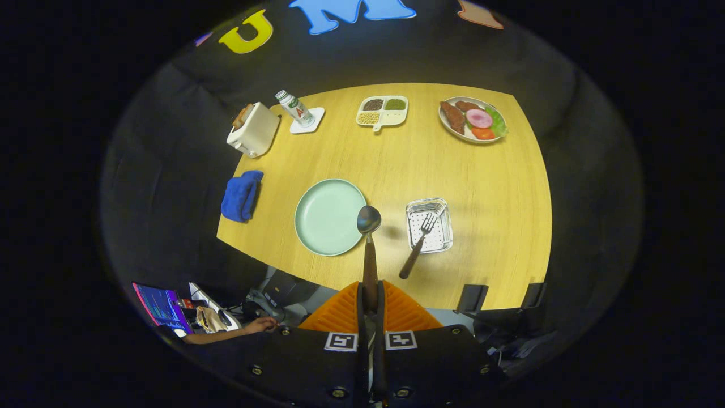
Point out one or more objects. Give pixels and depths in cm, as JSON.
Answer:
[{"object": "toaster", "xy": [253, 130], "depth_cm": 54.1}, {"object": "bottle", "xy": [294, 107], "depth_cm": 50.3}, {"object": "divided dish", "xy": [383, 110], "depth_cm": 51.4}, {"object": "food plate", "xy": [472, 120], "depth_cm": 40.0}, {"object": "blue cloth", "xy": [242, 195], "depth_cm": 52.9}]

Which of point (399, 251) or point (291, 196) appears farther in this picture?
point (291, 196)

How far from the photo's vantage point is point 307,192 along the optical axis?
488 millimetres

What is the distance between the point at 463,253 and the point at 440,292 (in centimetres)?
11.1

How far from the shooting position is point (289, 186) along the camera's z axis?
0.555 metres

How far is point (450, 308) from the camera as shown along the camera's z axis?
32.9 centimetres

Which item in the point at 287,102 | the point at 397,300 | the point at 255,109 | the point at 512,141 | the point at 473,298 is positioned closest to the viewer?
the point at 397,300

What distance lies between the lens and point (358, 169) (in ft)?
1.617

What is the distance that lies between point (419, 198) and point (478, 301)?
0.990 ft

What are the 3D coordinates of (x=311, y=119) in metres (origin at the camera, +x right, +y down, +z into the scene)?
(-0.209, -0.391, 0.590)

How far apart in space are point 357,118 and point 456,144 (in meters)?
0.326

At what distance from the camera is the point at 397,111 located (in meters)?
0.499

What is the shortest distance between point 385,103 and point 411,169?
12.25 inches

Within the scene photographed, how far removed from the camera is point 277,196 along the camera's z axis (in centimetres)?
56.0

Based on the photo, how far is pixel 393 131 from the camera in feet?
1.630

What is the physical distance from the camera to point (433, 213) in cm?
38.5

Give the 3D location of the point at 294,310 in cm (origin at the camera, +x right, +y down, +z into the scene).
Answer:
(-60.3, 93.8, 123.9)

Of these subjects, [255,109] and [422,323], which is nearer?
[422,323]
